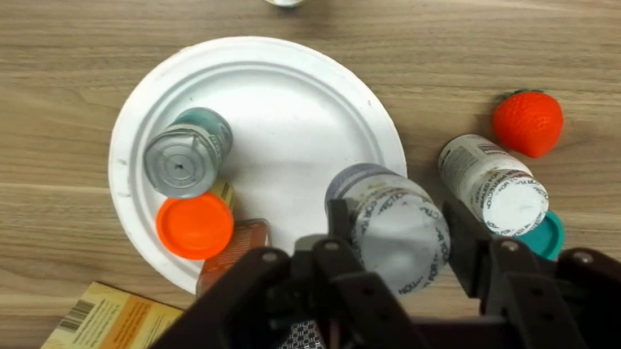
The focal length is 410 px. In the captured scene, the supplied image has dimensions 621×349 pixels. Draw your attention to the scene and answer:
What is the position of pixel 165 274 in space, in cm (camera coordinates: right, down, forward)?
(-11.7, 8.0, 33.7)

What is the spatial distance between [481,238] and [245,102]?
213mm

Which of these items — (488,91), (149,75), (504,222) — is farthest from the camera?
(488,91)

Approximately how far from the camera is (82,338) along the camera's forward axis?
0.308 metres

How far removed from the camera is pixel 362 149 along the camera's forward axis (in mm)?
311

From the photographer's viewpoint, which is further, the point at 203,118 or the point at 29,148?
the point at 29,148

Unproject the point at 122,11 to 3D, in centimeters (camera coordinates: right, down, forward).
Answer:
(-12.8, -11.1, 28.5)

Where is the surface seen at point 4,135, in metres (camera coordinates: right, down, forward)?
(-0.228, -0.030, 0.315)

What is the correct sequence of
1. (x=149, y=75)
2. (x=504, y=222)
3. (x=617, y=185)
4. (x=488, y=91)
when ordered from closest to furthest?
(x=504, y=222), (x=149, y=75), (x=488, y=91), (x=617, y=185)

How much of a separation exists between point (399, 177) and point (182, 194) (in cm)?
14.4

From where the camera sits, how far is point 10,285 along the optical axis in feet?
1.189

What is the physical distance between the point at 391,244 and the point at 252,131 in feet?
0.602

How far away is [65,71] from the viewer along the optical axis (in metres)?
0.299

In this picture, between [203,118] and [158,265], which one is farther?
[158,265]

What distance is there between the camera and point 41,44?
0.959 feet

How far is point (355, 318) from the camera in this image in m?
0.087

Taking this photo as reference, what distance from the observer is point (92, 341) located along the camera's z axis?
12.19 inches

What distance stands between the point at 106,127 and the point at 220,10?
12.3 cm

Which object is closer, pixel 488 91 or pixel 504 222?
pixel 504 222

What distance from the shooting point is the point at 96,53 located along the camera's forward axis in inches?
11.59

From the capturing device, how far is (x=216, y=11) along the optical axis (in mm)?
284

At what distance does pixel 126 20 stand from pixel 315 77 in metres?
0.136

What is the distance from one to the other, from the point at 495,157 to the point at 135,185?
0.839 ft
